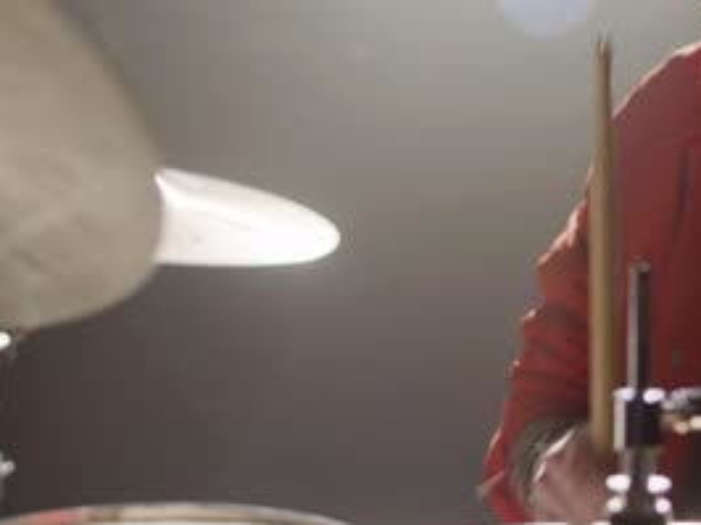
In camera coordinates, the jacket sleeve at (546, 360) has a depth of 184.3 centimetres.
